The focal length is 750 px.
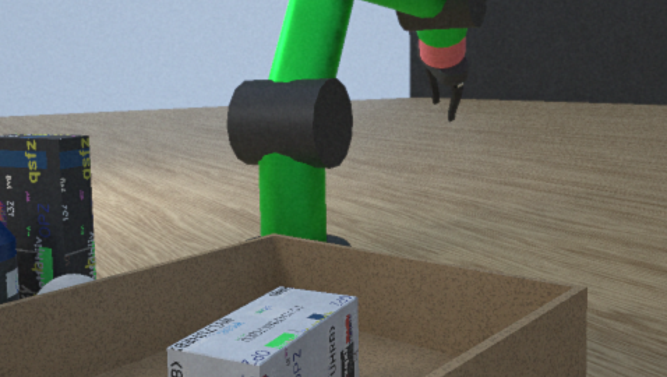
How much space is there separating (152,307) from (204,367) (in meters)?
0.21

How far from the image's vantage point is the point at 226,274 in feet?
2.21

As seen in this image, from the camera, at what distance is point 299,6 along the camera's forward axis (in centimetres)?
85.1

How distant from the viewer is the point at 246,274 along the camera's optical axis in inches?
27.32

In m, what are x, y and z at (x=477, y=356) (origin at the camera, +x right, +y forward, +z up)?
(0.078, 0.421, -0.091)

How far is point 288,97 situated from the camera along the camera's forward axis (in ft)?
2.60

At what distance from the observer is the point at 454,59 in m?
1.17

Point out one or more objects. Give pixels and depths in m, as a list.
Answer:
- box (43, 204): 0.650 m

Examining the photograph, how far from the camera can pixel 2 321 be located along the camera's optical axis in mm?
508

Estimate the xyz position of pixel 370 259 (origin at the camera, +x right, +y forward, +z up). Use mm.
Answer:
(31, 651, -60)

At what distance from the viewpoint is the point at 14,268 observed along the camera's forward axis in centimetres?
62.0

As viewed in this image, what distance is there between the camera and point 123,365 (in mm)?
593
